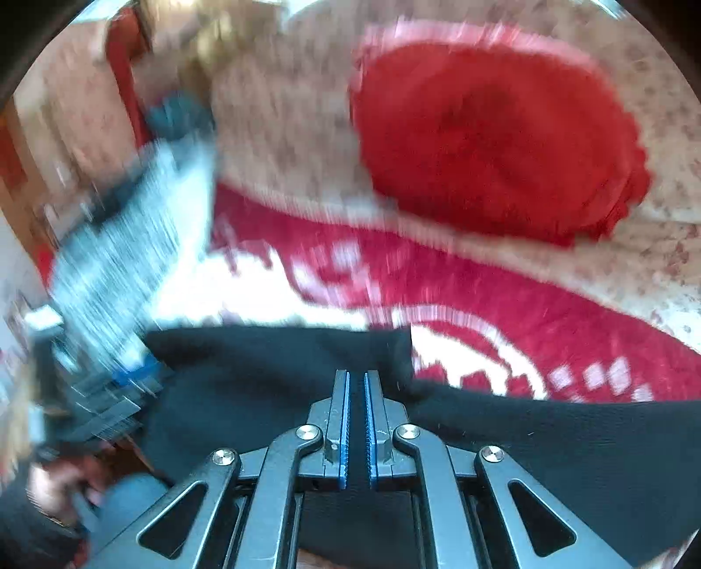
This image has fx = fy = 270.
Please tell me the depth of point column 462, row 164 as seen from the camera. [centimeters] 25.9
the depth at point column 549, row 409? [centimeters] 11.4
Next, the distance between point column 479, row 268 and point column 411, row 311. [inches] 3.1
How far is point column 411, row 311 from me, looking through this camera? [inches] 7.9
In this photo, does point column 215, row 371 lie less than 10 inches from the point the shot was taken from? Yes
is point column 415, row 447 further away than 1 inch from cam Yes
